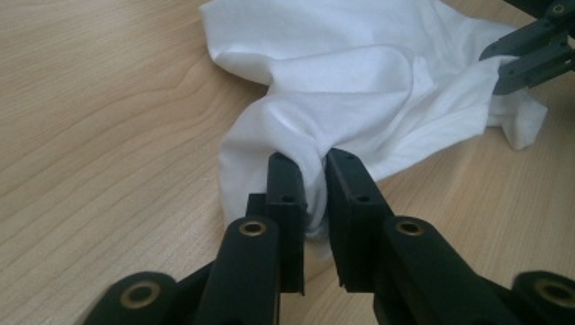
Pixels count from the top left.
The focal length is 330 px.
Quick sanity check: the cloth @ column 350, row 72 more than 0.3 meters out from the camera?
Nope

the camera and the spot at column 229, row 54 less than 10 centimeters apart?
Nope

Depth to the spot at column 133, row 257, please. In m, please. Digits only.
0.137

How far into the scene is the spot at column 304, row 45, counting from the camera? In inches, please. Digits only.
6.9

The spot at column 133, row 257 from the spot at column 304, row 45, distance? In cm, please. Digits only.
13.1

